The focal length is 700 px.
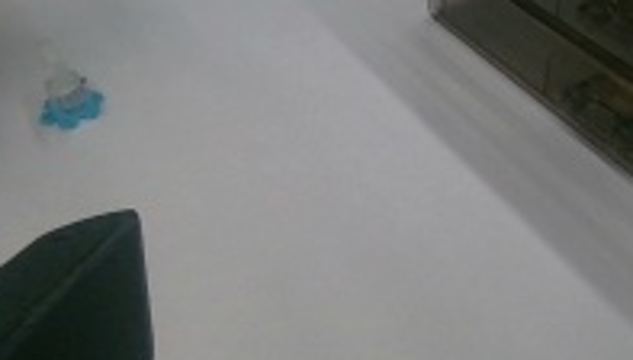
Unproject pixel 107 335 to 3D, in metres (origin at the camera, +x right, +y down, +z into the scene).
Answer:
(-0.023, 0.017, 0.079)

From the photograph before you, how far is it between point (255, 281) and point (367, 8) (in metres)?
0.172

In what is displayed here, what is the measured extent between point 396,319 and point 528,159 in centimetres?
8.6

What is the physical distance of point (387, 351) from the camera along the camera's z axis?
20.1 cm

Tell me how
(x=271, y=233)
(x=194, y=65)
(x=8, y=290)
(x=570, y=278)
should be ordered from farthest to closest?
1. (x=194, y=65)
2. (x=271, y=233)
3. (x=570, y=278)
4. (x=8, y=290)

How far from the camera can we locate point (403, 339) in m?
0.203

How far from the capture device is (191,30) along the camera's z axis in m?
0.340

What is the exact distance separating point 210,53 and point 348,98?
74mm

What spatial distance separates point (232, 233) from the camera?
24.1 centimetres

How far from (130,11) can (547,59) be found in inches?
8.18

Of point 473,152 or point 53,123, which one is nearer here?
point 473,152

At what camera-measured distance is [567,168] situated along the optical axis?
247 millimetres

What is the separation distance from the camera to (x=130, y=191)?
26.1 cm

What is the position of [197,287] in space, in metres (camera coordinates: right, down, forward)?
(-0.037, 0.034, 0.225)

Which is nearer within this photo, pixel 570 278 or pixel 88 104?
pixel 570 278

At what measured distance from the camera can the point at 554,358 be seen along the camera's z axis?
0.632 feet

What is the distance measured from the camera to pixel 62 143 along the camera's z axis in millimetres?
286

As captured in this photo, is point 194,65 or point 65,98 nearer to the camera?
point 65,98

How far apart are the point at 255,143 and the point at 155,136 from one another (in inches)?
1.61

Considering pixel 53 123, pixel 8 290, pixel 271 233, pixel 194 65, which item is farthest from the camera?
pixel 194 65

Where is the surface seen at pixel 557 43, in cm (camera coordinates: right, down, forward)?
(8.9, -5.1, 25.2)

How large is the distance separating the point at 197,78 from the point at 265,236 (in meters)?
0.101

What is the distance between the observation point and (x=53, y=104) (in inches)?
11.54
